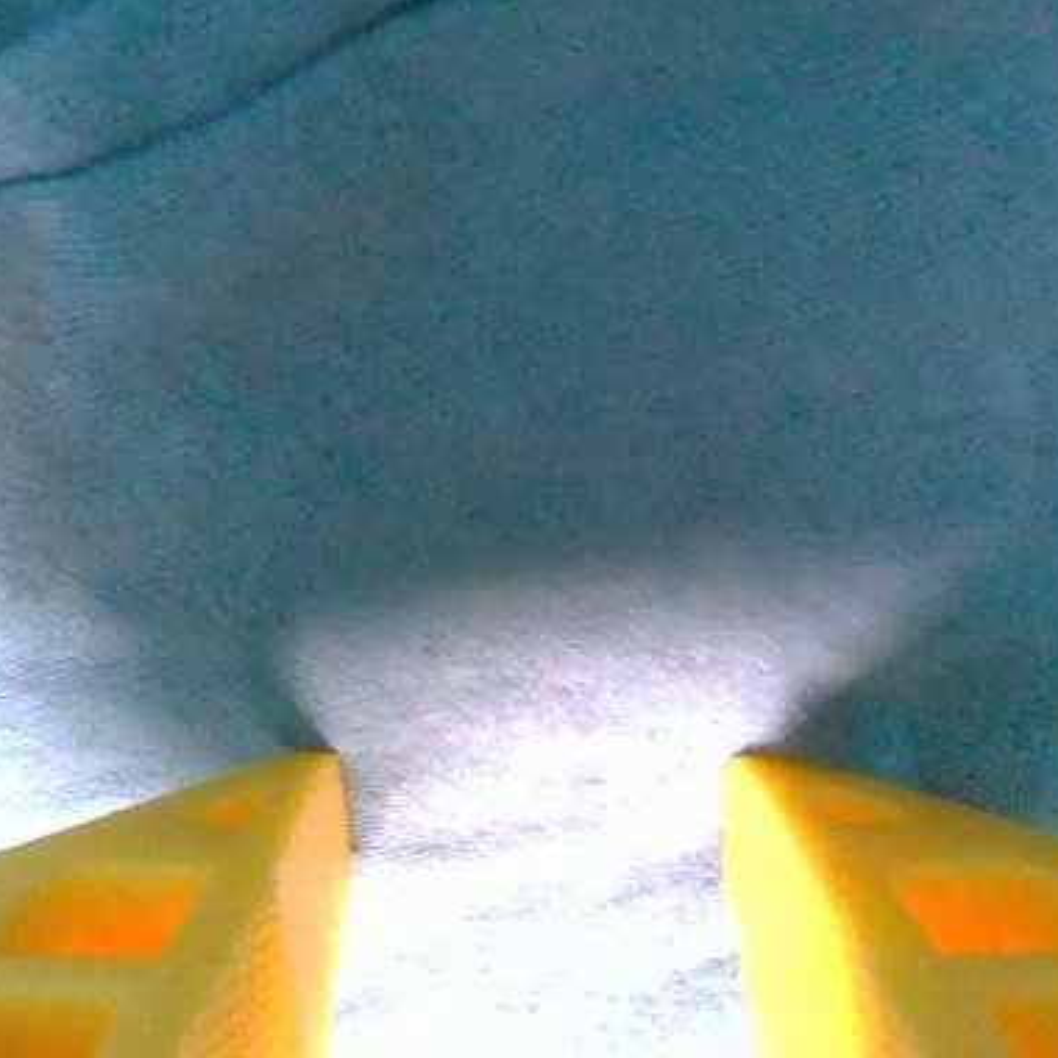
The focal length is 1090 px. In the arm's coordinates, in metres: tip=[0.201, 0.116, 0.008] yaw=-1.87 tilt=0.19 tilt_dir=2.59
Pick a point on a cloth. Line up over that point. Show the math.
Cloth: at (552, 265)
Going straight down, the gripper lands at: (539, 780)
Gap right in the picture ≈ 0.002 m
Gap up in the picture ≈ 0.052 m
Picture right, in the arm's axes = (cos(yaw), sin(yaw)) = (cos(-1.87), sin(-1.87)) = (-0.295, -0.956)
Picture up, in the arm's axes = (-sin(yaw), cos(yaw)) = (0.956, -0.295)
Move = gap right × picture right + gap up × picture up = 0.002 × (-0.295, -0.956) + 0.052 × (0.956, -0.295) = (0.049, -0.017) m
Target = tip + move = (0.201, 0.116) + (0.049, -0.017) = (0.250, 0.099) m
Distance to move = √(0.049² + (-0.017)²) = 0.052 m
Lined up already (within 0.02 m)? 0.052 ≥ 0.02, so no
